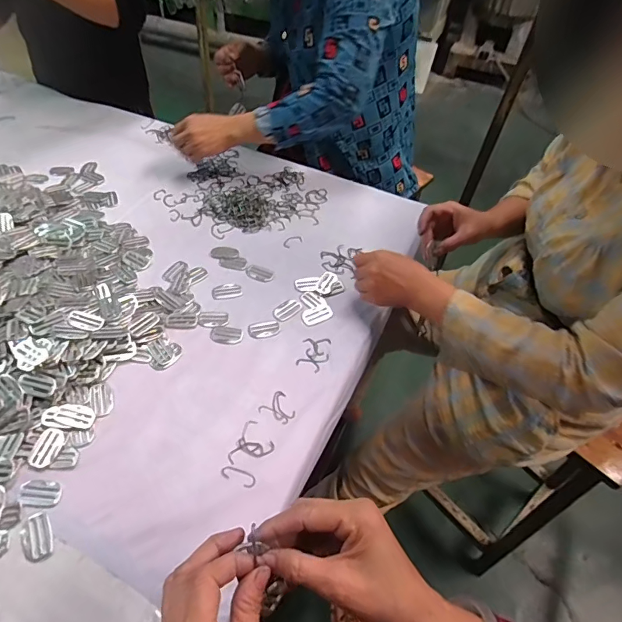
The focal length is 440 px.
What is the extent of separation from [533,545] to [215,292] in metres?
1.12

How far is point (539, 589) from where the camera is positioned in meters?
1.17

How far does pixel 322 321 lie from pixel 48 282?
0.42 meters

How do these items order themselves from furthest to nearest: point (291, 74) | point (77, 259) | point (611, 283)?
point (291, 74) → point (77, 259) → point (611, 283)

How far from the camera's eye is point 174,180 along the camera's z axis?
87.5 centimetres

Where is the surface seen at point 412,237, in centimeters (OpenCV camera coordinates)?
(17.0, -12.4, 75.1)

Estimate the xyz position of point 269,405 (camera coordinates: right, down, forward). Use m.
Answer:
(-0.054, 0.122, 0.565)

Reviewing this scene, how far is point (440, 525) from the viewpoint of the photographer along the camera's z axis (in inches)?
46.15

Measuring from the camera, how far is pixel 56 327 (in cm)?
56.8

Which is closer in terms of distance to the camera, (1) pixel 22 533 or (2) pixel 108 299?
(1) pixel 22 533

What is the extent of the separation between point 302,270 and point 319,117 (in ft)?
0.91

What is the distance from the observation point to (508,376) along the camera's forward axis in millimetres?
552

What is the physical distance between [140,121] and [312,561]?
1031 millimetres

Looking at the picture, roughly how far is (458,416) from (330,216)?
41.6cm

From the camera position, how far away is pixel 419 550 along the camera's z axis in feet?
4.07

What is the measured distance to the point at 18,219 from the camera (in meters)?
0.73

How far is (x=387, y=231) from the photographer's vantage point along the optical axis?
2.578ft

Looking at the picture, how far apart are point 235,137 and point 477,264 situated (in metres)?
0.51

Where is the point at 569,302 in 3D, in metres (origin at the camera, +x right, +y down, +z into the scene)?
(0.333, -0.010, 0.587)

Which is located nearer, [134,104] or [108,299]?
[108,299]

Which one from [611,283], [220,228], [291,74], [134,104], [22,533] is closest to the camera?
[22,533]

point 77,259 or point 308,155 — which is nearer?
point 77,259

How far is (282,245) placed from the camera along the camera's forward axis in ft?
2.52
